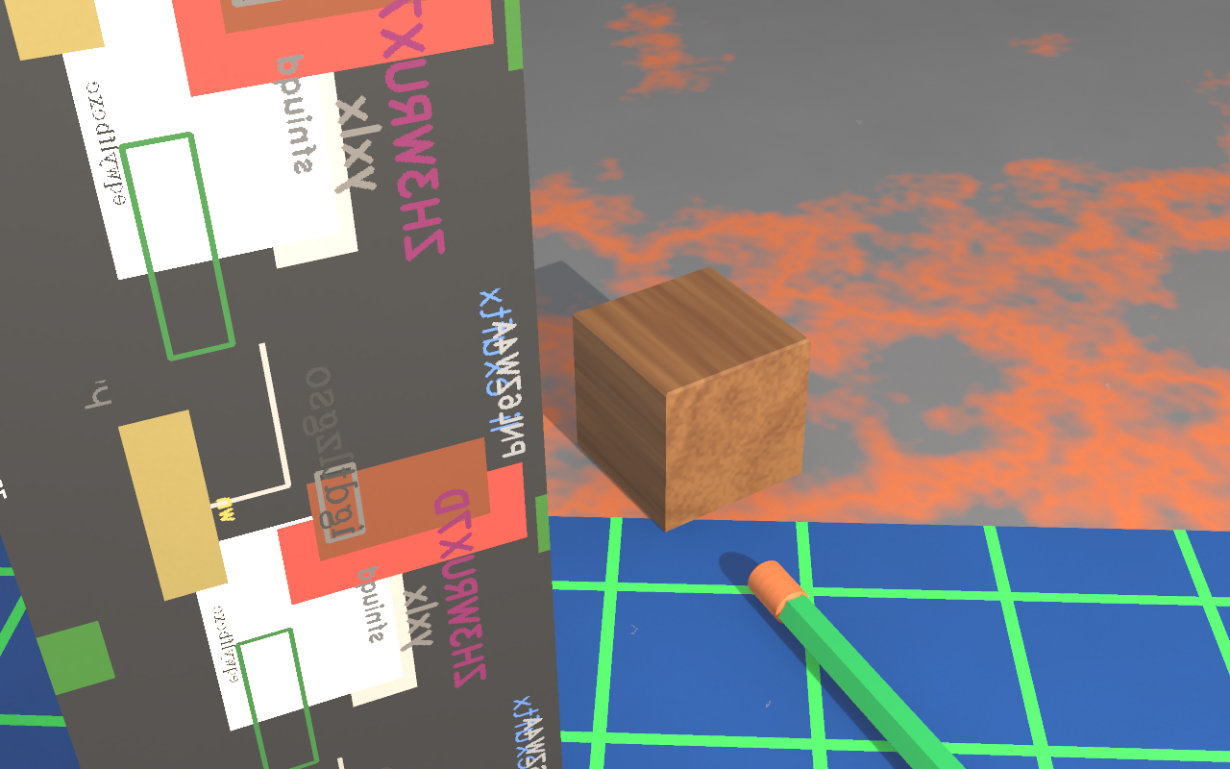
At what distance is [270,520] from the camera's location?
0.621 ft

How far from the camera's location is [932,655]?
30.9cm

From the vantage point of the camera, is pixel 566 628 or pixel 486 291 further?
pixel 566 628

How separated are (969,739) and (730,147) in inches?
10.46

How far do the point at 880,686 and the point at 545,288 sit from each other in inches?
7.16

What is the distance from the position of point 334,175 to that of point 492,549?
6.4 cm

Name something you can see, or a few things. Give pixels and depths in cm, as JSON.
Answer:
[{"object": "block", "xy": [690, 395], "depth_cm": 32.3}]

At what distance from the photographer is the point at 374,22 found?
0.159 metres

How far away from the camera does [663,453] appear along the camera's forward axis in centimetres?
32.9

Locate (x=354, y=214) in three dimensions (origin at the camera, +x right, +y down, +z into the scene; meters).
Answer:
(-0.030, -0.020, 0.171)

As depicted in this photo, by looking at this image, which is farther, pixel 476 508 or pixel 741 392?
pixel 741 392

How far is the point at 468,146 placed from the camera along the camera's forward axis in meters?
0.172

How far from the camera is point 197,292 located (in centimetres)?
16.8

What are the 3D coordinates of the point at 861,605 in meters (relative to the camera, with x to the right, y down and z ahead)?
(0.054, 0.048, 0.321)

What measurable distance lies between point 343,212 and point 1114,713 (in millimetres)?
201

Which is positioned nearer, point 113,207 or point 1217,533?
point 113,207

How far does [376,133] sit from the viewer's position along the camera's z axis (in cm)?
16.6

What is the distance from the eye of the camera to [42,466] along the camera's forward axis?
0.172 metres
